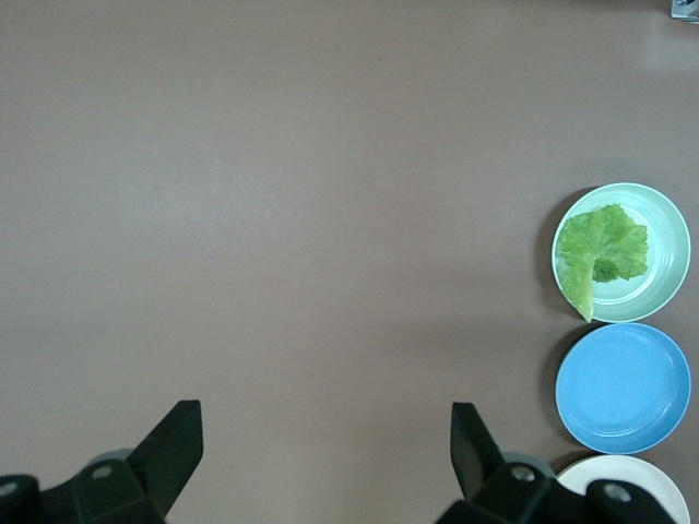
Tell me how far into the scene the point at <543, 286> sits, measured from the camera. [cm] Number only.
62.4
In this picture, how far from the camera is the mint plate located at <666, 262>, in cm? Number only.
61.0
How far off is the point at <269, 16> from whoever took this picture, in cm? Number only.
58.5
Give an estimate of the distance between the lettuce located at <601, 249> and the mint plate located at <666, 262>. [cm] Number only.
10.8
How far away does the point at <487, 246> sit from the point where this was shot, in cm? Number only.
61.8
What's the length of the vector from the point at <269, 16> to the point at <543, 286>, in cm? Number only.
55.0
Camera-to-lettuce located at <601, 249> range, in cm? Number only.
59.3
